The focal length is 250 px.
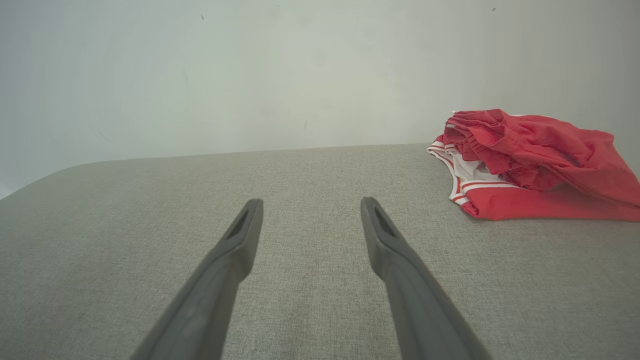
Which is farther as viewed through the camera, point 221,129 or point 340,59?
point 221,129

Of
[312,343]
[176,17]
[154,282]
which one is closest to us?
[312,343]

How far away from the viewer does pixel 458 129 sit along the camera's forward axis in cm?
31.7

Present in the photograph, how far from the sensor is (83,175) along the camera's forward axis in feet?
1.395

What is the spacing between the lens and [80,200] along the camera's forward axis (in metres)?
0.342

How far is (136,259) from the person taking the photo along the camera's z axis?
23.8cm

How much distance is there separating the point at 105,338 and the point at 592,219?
452 mm

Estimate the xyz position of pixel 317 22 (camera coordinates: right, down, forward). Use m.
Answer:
(-0.007, -0.360, 0.493)

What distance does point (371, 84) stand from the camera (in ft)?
1.775

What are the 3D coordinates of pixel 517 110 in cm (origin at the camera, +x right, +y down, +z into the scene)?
(43.6, -19.7, 53.1)

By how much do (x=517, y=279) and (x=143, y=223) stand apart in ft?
1.242

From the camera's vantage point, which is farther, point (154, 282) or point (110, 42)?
point (110, 42)

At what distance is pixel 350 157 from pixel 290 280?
250 millimetres

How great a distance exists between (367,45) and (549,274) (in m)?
0.501

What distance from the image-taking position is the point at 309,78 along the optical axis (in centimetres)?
54.9

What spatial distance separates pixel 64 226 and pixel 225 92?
0.421 metres

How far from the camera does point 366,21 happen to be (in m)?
0.482

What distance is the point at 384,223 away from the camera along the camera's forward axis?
9.8 centimetres

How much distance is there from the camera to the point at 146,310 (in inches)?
7.71

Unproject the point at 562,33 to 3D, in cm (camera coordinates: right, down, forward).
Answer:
(46.9, -32.3, 44.6)

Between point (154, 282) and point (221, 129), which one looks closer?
point (154, 282)

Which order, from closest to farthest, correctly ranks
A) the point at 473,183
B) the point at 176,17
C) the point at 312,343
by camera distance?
the point at 312,343, the point at 473,183, the point at 176,17

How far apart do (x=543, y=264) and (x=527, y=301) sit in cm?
4.5
